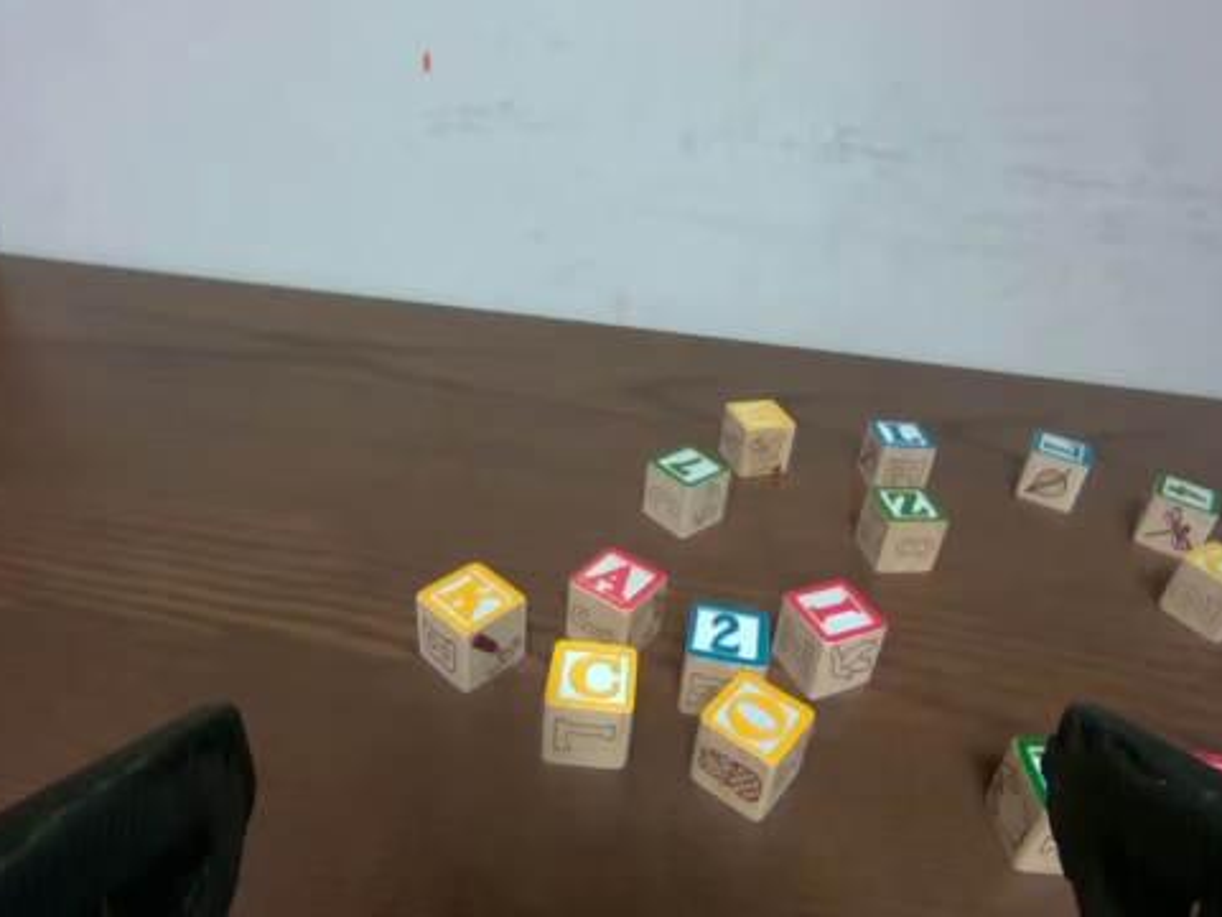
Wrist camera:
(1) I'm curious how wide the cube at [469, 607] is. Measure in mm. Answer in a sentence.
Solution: The cube at [469, 607] is roughly 43 millimetres across.
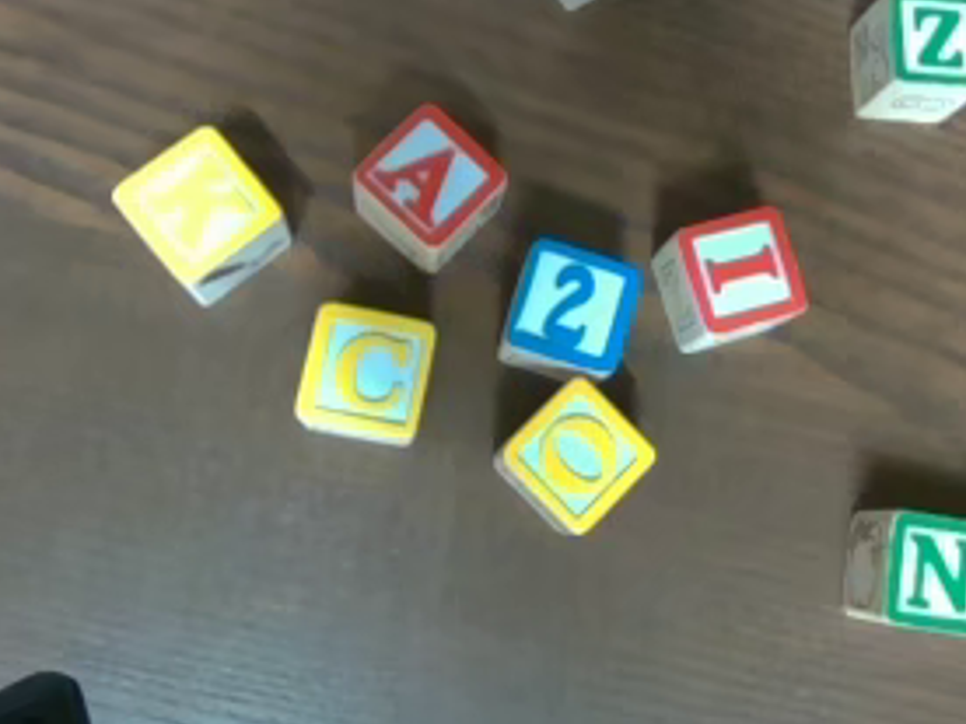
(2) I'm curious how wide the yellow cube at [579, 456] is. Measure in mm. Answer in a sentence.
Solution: The yellow cube at [579, 456] is roughly 32 millimetres across.
